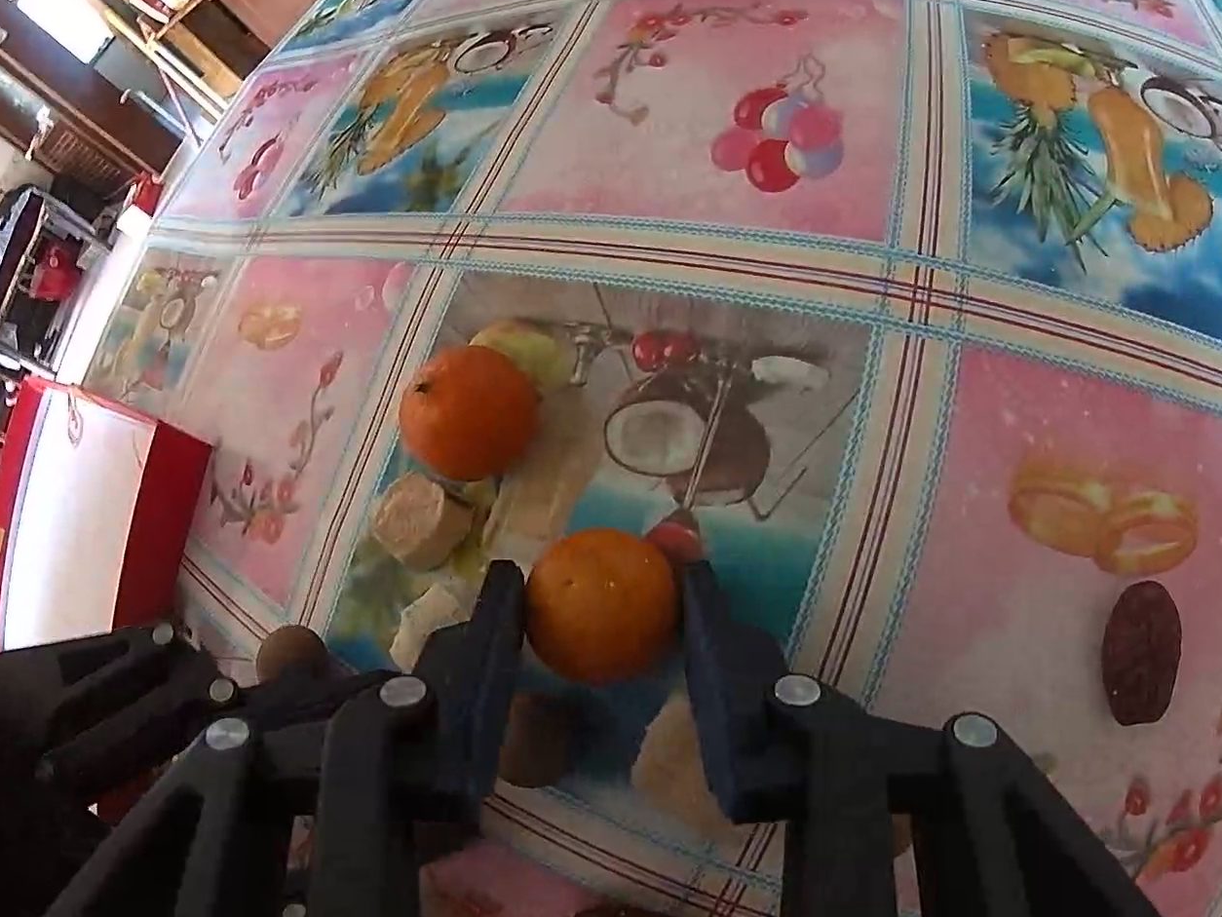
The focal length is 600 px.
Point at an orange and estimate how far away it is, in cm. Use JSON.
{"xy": [603, 592], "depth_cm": 10.9}
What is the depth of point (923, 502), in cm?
11.4
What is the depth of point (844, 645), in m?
0.111
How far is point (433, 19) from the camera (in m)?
0.272
